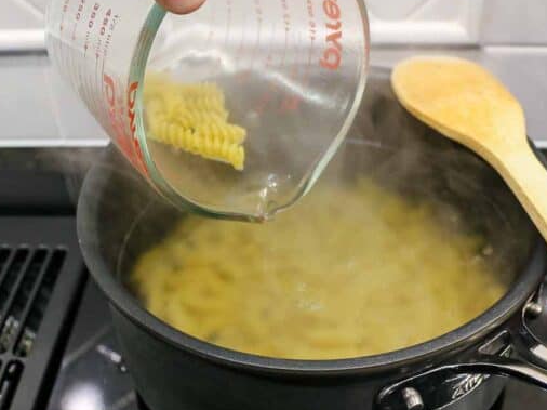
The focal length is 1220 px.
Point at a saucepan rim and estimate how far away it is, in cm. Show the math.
Position in the image: (293, 365)
Endpoints: (95, 280), (520, 309)
Span in the image = sqrt((520 - 95)**2 + (309 - 280)**2) = 426 px
Real span ~ 17.8 cm
Depth = focal length * real span / span in the image = 1220 * 17.8 / 426 = 51.0 cm
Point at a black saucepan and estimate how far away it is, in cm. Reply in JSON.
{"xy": [346, 391], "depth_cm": 50.6}
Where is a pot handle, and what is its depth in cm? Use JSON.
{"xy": [533, 371], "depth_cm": 50.9}
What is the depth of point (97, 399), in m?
0.605
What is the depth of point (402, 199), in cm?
69.7
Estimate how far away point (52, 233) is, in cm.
68.3
